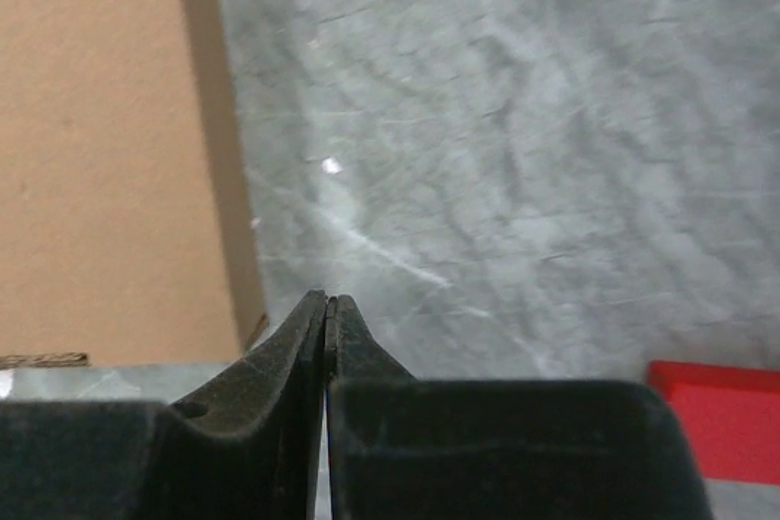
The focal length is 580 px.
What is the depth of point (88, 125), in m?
0.129
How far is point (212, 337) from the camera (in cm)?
14.1
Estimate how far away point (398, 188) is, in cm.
15.8
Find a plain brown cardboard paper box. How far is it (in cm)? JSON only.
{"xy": [63, 206], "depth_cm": 13.5}
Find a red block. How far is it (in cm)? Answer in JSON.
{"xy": [742, 417], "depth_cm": 14.9}
